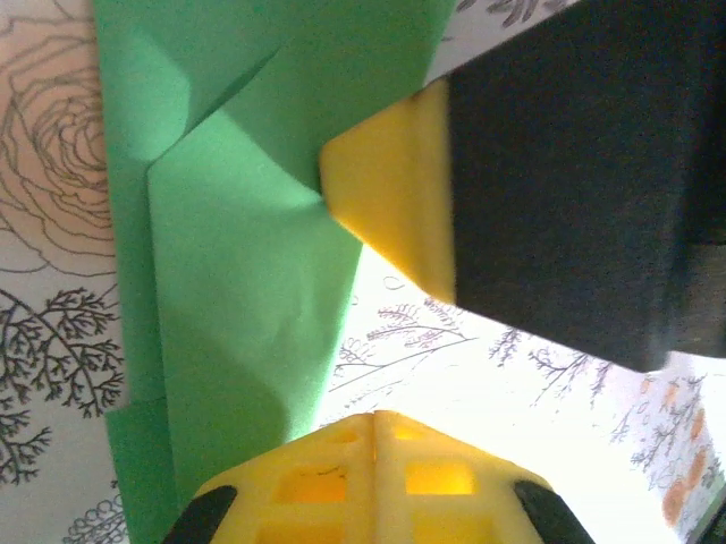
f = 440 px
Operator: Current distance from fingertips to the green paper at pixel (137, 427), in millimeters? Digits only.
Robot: 47
